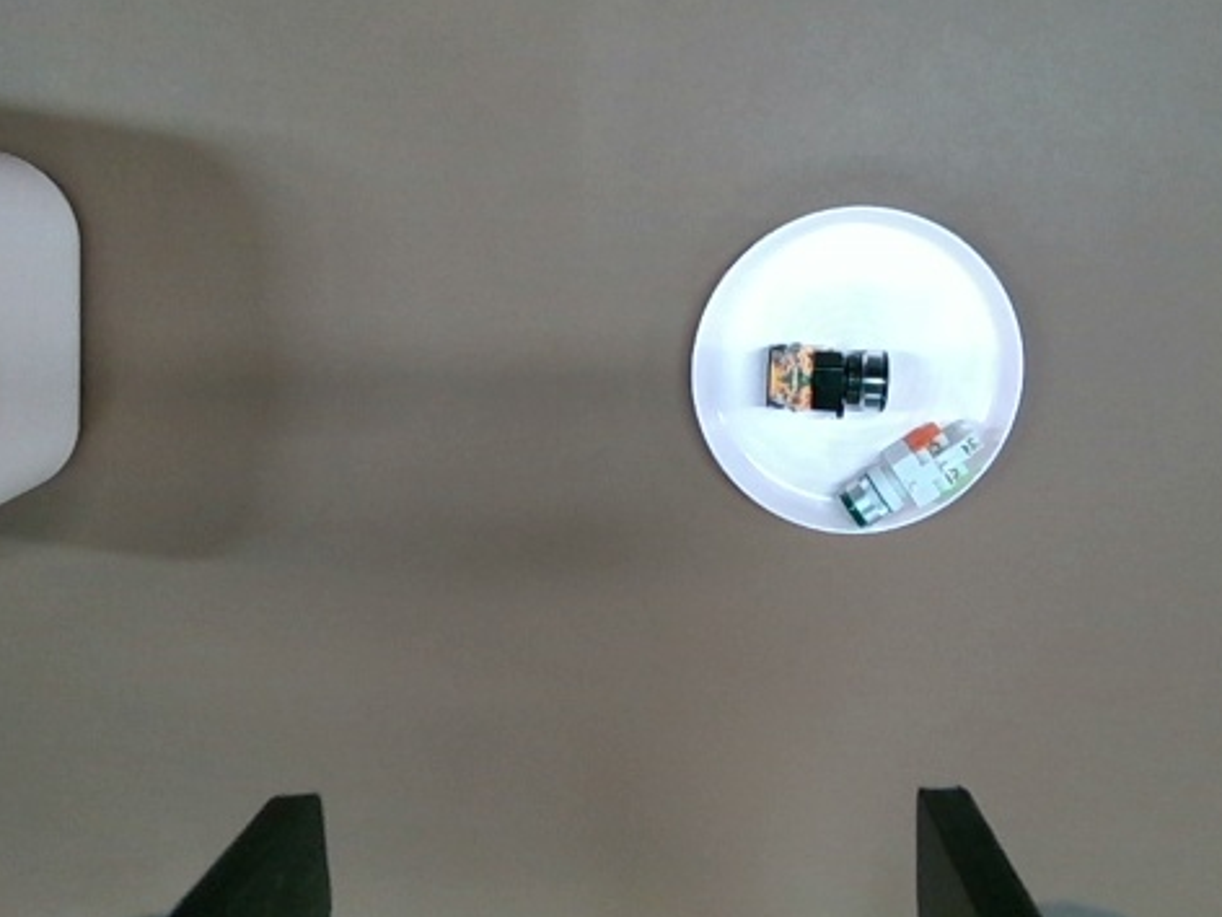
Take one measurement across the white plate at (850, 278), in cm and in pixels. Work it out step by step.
True size ≈ 18.5 cm
Edges: (692, 370), (1021, 370)
Size in pixels = 1021 - 692 = 329 px
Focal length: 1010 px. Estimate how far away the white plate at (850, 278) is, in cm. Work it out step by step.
Distance from the camera = focal length * true size / size in pixels = 1010 * 18.5 / 329 = 56.8 cm
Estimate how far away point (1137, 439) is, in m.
0.578
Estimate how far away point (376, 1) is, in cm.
54.8
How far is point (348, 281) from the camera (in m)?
0.582
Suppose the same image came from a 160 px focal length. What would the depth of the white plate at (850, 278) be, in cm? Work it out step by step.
Distance from the camera = focal length * true size / size in pixels = 160 * 18.5 / 329 = 9.0 cm
